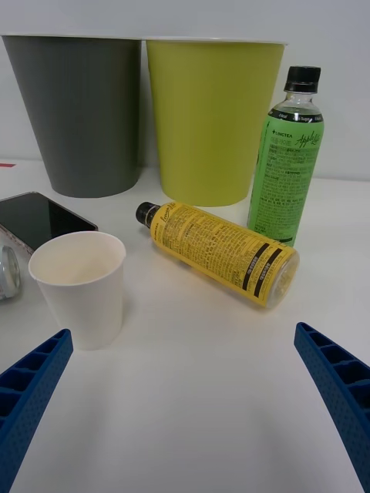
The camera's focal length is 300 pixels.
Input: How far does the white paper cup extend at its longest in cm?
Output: 10
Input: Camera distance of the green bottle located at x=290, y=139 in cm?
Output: 30
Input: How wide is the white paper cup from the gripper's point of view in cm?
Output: 6
